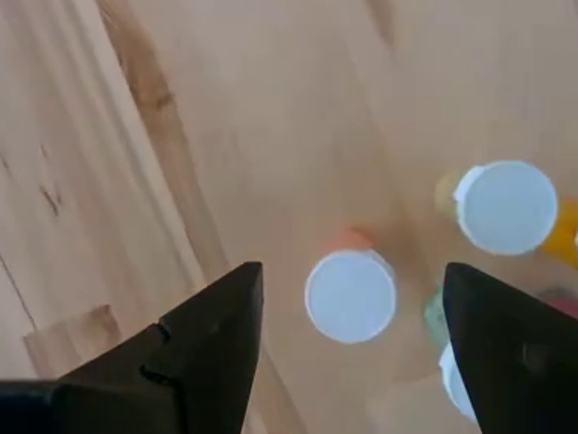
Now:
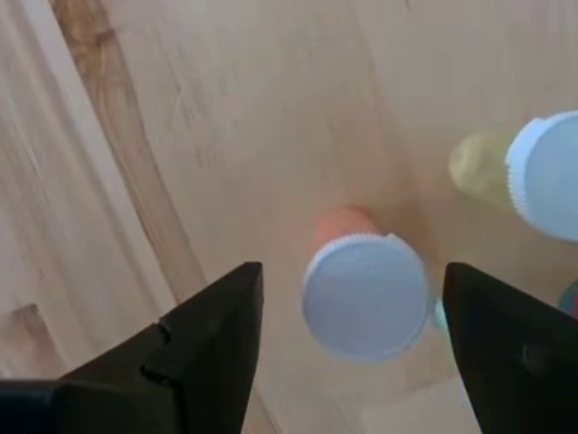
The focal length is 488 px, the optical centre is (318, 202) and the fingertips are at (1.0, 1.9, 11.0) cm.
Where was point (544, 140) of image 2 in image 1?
[477, 183]
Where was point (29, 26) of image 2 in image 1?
[109, 92]
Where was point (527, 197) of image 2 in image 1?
[468, 224]
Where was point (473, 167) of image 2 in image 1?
[444, 199]
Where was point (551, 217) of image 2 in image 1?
[487, 238]
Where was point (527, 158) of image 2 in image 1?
[466, 196]
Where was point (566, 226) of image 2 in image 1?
[498, 244]
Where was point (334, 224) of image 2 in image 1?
[337, 241]
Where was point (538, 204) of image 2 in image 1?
[476, 229]
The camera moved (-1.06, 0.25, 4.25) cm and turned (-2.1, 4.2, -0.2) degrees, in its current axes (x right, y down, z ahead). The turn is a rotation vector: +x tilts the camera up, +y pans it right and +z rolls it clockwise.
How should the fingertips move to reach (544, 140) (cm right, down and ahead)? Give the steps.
Match in image 1: (477, 183)
Lens distortion: small
Corrected for the turn = (477, 183) rotated by (2.1, -4.2, 0.2) degrees = (439, 166)
Shift in x = 439 − 544 = -105 px
Pixels from centre = 439 − 318 = 121 px
Depth = (focal length × move right − pixels from centre × move ahead) ÷ shift = (488 × (-1.06) − 121 × 4.25) ÷ (-105) = (-517.28 − 514.25) ÷ (-105) = -1031.53 ÷ (-105) = 9.8 cm
Right of the camera = (x − centre x) × depth ÷ focal length = (544 − 318) × 9.8 ÷ 488 = 4.5 cm
Down from the camera = (y − centre y) × depth ÷ focal length = (140 − 202) × 9.8 ÷ 488 = -1.2 cm
From the fingertips = (right, down, depth) − fingertips = (4.5, -1.2, 9.8) − (1.0, 1.9, 11.0) = (3.5, -3.1, -1.2) cm
Between the fingers? no
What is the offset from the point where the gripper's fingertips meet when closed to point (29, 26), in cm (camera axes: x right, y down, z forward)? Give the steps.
Match in image 1: (109, 92)
Lens distortion: small
Corrected for the turn = (109, 92) rotated by (2.1, -4.2, 0.2) degrees = (63, 68)
Shift in y = 68 − 26 = 42 px
Pixels from centre = 68 − 202 = -134 px
Depth = (focal length × move down − pixels from centre × move ahead) ÷ shift = (488 × 0.25 − (-134) × 4.25) ÷ 42 = (122 − (-569.5)) ÷ 42 = 691.5 ÷ 42 = 16.5 cm
Right of the camera = (x − centre x) × depth ÷ focal length = (29 − 318) × 16.5 ÷ 488 = -9.8 cm
Down from the camera = (y − centre y) × depth ÷ focal length = (26 − 202) × 16.5 ÷ 488 = -6.0 cm
From the fingertips = (right, down, depth) − fingertips = (-9.8, -6.0, 16.5) − (1.0, 1.9, 11.0) = (-10.8, -7.9, 5.5) cm
Between the fingers? no
